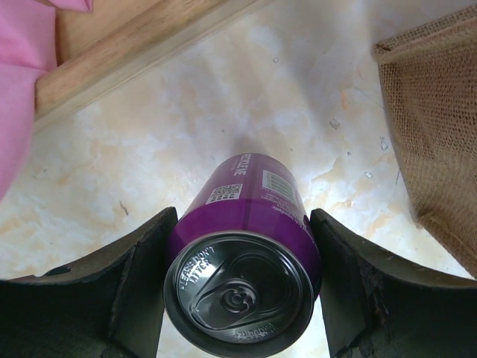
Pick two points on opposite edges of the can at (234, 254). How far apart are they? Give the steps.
Real size ≈ 5.6 cm
Edge pixels: (167, 249), (320, 261)
Apparent size = √((320 - 167)² + (261 - 249)²) = 153 px
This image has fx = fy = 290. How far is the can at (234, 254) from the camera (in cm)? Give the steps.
Distance = focal length · real size / apparent size = 290 · 5.6 / 153 = 10.6 cm
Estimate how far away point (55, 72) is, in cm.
17.7
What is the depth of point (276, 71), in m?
0.206
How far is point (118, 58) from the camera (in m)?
0.169
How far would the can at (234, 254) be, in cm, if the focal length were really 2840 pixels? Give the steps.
Distance = focal length · real size / apparent size = 2840 · 5.6 / 153 = 103.9 cm
